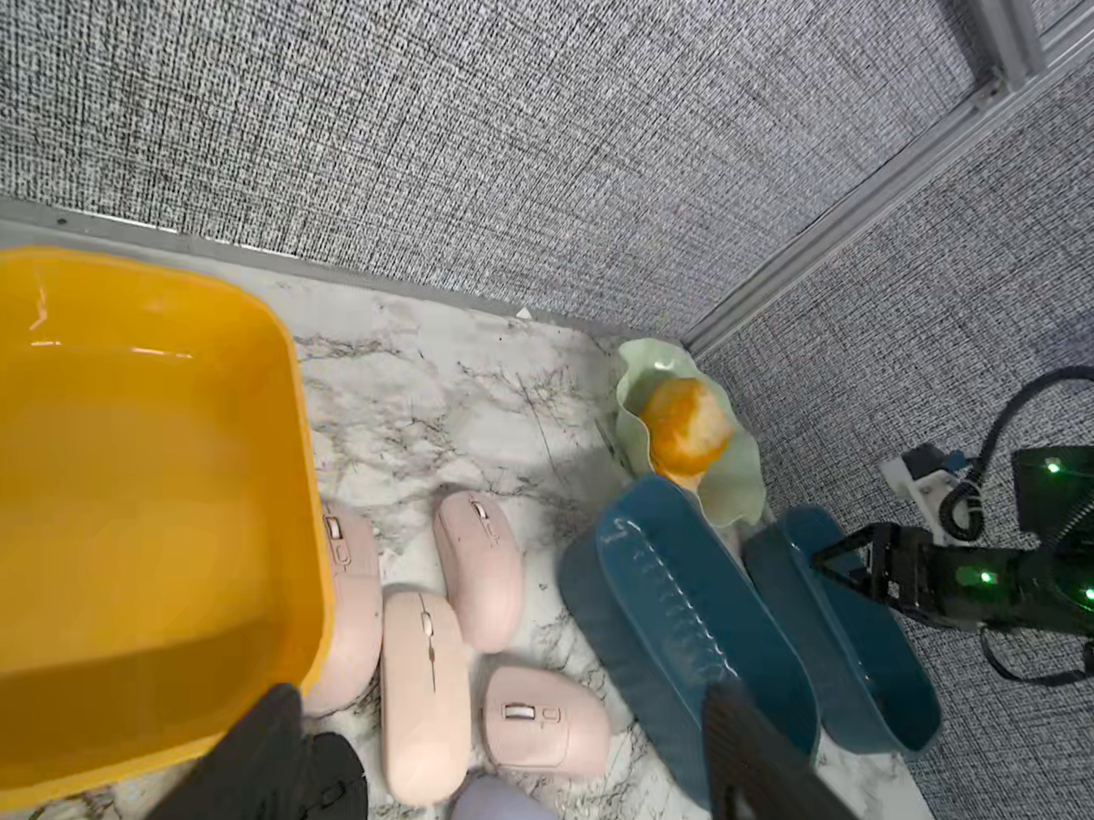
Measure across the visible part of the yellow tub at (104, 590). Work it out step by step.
Real size ~ 23.8 cm
Edges: (61, 795), (168, 269)
Size in the image = sqrt((168 - 61)**2 + (795 - 269)**2) = 537 px
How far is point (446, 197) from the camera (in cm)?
50.7
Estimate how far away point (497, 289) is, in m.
0.627
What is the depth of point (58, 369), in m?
0.310
